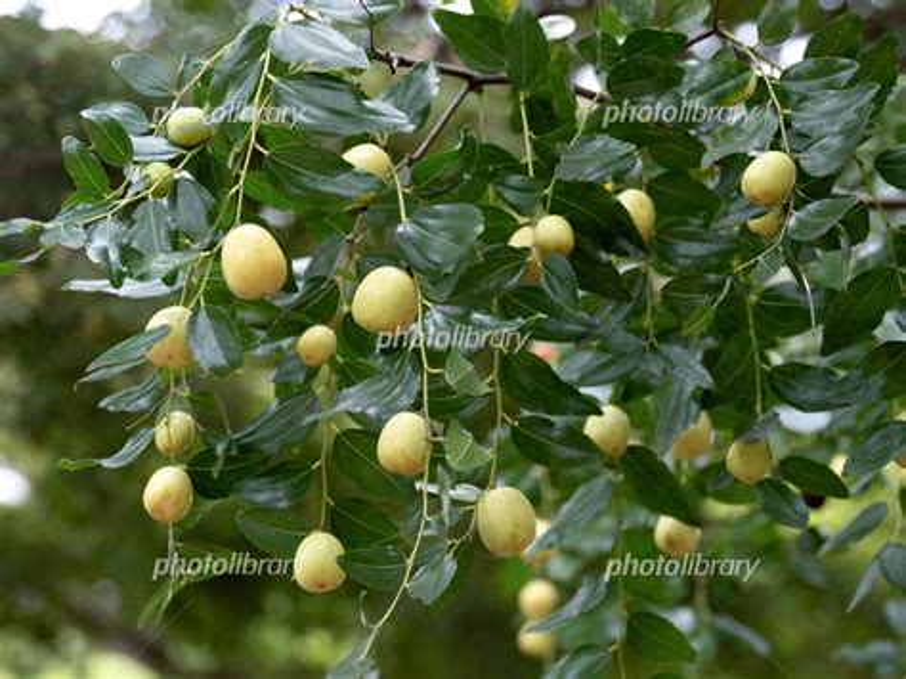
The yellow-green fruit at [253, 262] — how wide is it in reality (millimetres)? 21 mm
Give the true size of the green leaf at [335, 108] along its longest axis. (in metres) 0.05 m
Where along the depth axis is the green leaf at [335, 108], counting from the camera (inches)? 28 in
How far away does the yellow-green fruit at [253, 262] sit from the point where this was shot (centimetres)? 70 cm
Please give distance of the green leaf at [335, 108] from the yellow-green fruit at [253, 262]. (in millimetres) 62 mm
